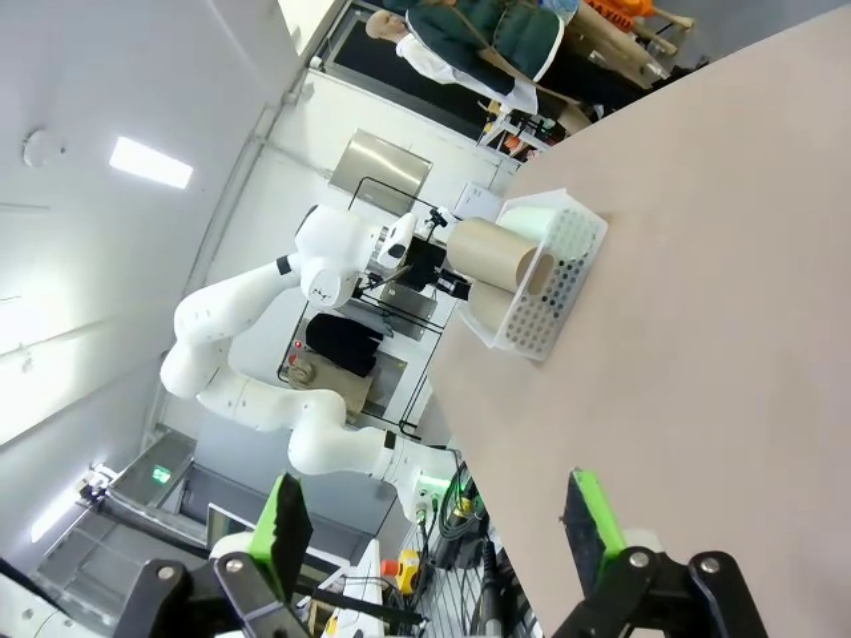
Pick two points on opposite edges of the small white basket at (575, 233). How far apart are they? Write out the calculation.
Physical size ≈ 20.2 cm
Opposite edges: (500, 348), (566, 194)
Apparent size = sqrt((566 - 500)^2 + (348 - 194)^2) = 168 px
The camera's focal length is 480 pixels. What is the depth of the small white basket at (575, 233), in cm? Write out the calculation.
Distance = focal length * physical size / apparent size = 480 * 20.2 / 168 = 57.7 cm
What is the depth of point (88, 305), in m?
2.249
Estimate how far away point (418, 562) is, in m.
0.971
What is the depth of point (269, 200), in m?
3.981
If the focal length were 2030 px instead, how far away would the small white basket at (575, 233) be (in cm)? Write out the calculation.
Distance = focal length * physical size / apparent size = 2030 * 20.2 / 168 = 244.1 cm
